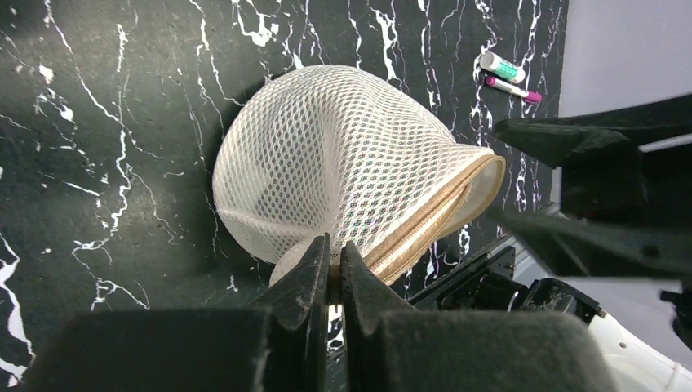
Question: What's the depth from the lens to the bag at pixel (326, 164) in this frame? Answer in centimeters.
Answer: About 18.7 centimeters.

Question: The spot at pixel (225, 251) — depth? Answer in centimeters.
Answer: It's 27.8 centimeters away.

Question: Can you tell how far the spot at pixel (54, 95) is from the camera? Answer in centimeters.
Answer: Its depth is about 19.4 centimeters.

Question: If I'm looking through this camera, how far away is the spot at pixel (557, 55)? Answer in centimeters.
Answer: Approximately 54.9 centimeters.

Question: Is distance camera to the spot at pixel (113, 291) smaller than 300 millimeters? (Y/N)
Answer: Y

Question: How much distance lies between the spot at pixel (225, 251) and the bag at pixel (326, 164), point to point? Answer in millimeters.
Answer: The distance is about 137 millimeters.

